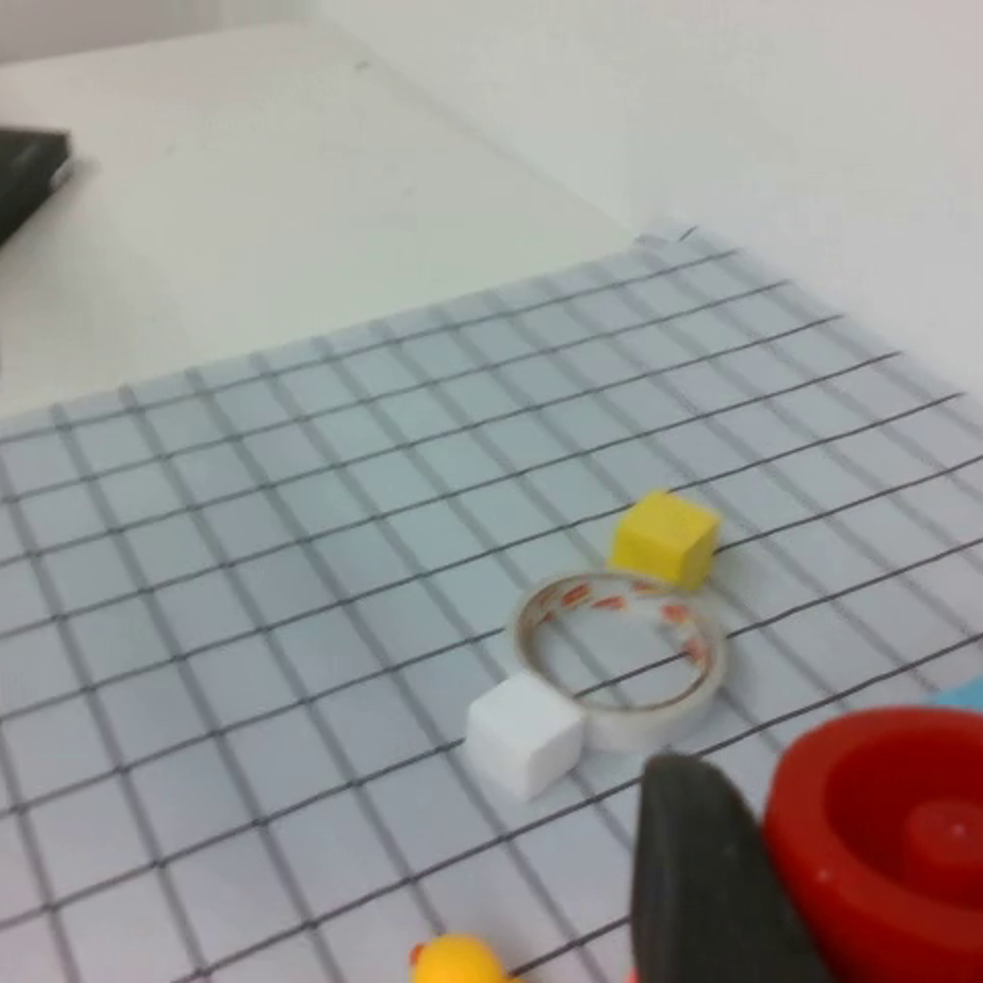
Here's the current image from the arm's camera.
### The yellow cube less wide than 7 cm?
(A) Yes (B) No
(A)

